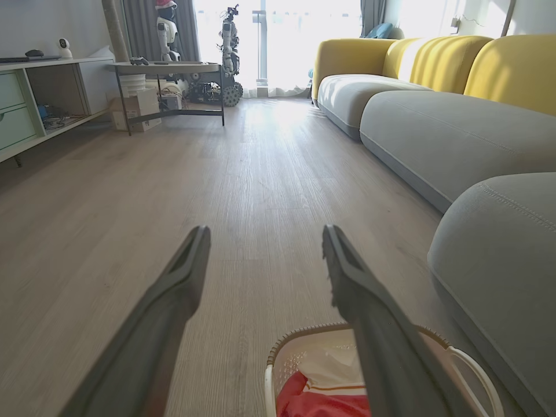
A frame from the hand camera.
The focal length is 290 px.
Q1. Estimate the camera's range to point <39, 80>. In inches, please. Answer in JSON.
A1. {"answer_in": 67.2}

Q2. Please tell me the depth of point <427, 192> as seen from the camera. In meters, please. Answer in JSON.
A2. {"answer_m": 1.130}

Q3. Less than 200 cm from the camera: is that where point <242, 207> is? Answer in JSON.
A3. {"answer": true}

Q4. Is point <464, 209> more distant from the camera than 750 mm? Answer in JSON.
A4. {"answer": false}

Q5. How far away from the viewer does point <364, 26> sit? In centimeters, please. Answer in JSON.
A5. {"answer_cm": 357.0}

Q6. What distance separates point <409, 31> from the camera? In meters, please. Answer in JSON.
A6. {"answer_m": 2.915}

